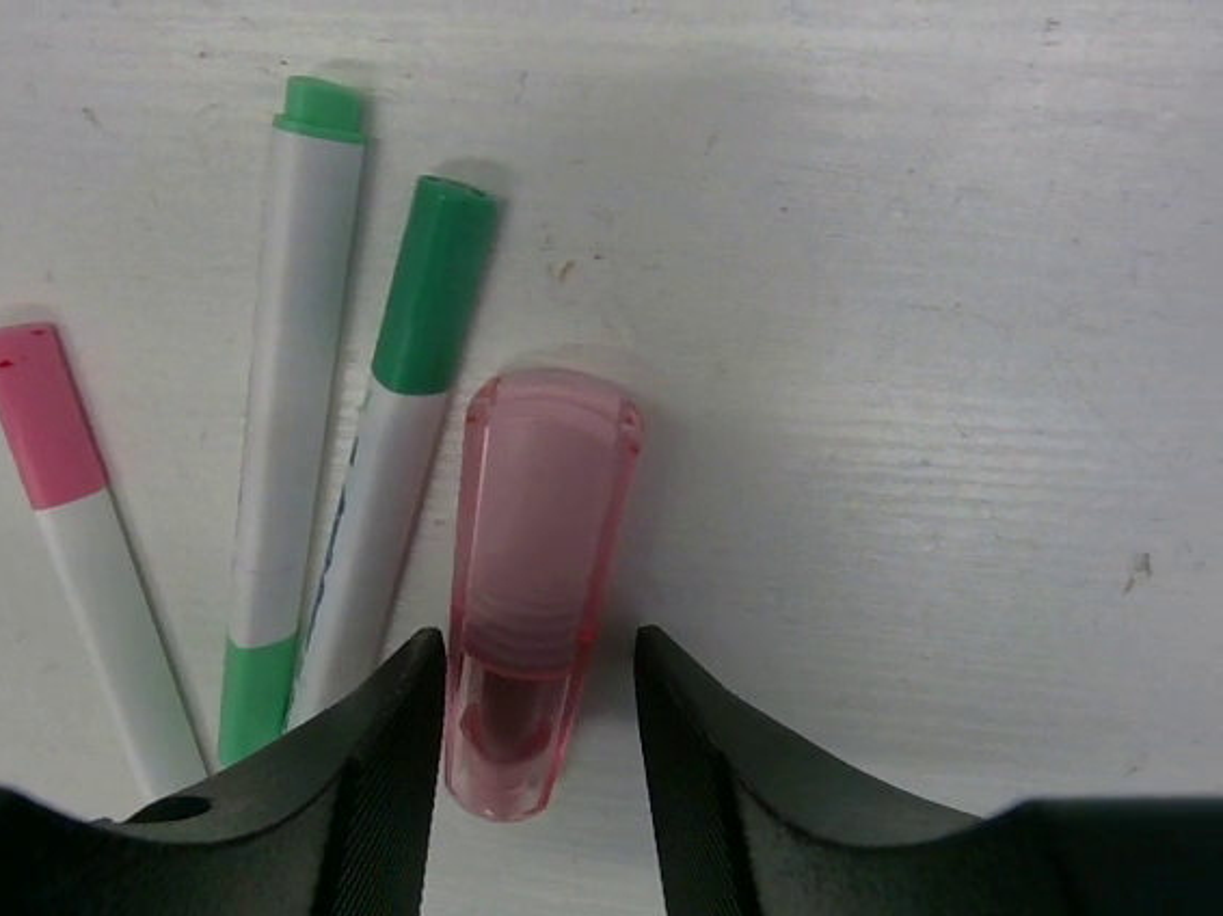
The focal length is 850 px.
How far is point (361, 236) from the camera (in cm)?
13.0
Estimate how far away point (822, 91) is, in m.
0.113
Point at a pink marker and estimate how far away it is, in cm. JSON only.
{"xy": [20, 357], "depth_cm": 13.9}
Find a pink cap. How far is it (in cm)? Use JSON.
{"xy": [554, 437], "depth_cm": 12.6}
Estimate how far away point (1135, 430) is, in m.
0.124
